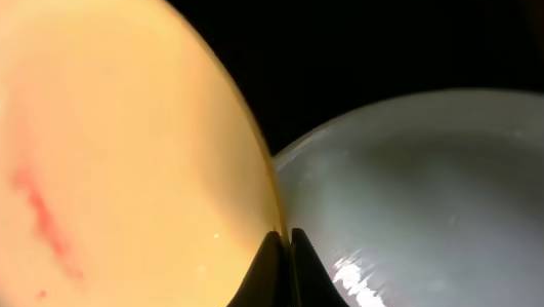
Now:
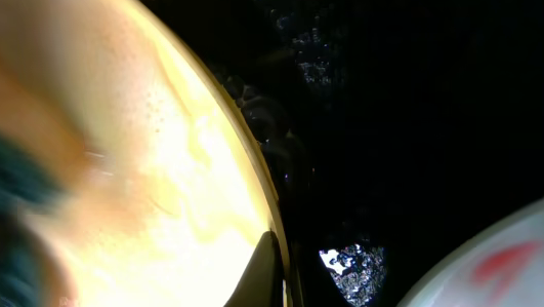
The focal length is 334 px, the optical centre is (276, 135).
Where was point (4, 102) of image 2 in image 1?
out of view
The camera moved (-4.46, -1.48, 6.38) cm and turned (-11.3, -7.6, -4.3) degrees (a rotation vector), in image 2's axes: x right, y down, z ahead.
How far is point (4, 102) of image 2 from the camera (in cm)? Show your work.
Match in image 1: out of view, so can't triangulate
Estimated depth: about 11.1 cm
